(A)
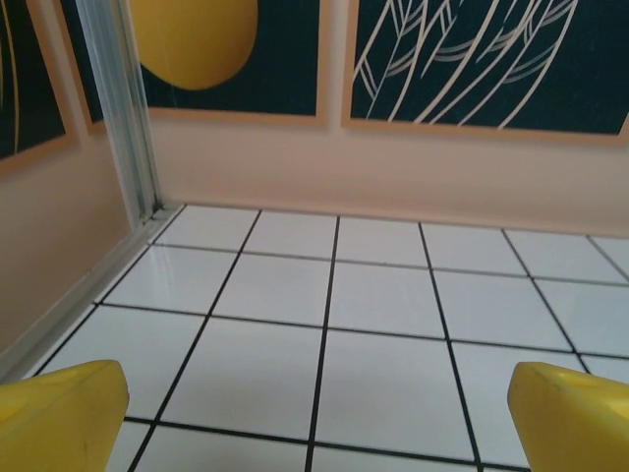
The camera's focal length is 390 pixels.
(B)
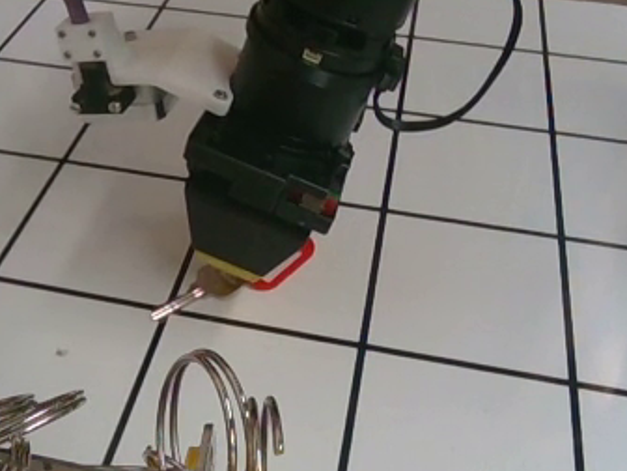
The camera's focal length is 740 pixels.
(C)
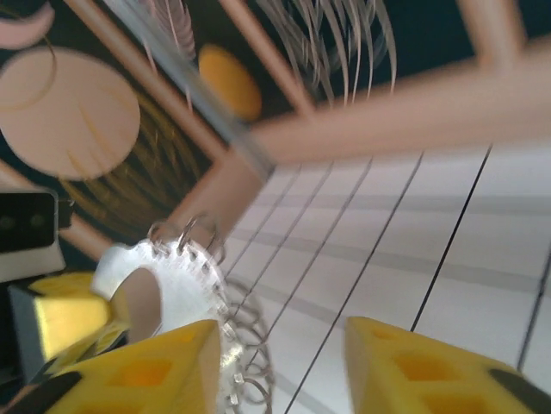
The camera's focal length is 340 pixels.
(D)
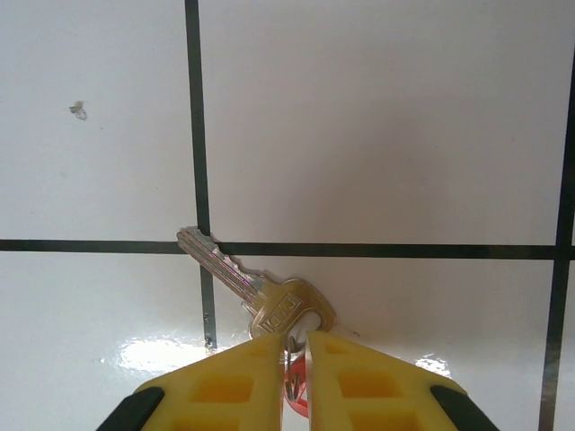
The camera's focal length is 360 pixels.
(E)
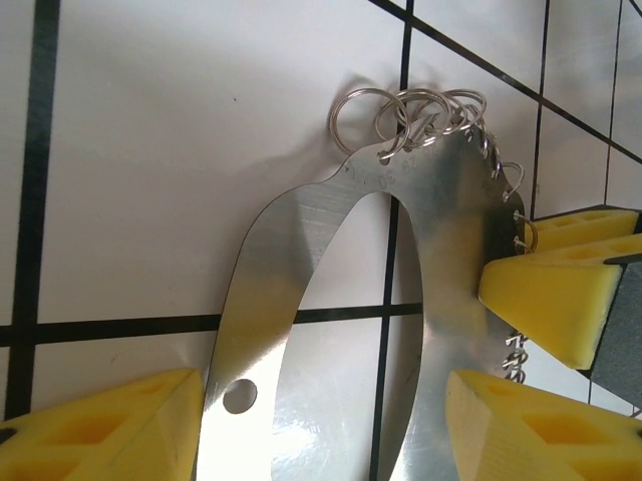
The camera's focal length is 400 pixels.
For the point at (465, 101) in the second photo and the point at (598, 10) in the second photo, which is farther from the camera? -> point at (598, 10) in the second photo
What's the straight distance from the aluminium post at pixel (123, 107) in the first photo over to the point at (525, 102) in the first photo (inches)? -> 18.7
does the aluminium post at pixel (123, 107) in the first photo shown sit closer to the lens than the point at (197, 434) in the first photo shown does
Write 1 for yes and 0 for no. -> 0
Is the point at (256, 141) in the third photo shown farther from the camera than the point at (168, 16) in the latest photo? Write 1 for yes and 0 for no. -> 1
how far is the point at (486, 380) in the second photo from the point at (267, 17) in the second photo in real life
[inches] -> 7.8
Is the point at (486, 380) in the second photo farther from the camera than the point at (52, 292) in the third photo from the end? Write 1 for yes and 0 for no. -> 1
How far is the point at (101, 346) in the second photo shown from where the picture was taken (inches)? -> 14.0
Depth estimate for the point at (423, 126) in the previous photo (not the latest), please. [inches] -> 3.7
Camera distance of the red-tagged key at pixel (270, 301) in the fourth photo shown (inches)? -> 4.2
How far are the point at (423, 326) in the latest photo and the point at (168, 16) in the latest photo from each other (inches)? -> 4.7
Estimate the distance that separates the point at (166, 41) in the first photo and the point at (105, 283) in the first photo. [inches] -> 11.4
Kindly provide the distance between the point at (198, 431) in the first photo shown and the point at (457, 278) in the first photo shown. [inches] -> 10.7
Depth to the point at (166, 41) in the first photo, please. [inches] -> 17.9
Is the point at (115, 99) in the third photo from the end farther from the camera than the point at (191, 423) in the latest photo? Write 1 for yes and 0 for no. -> 1
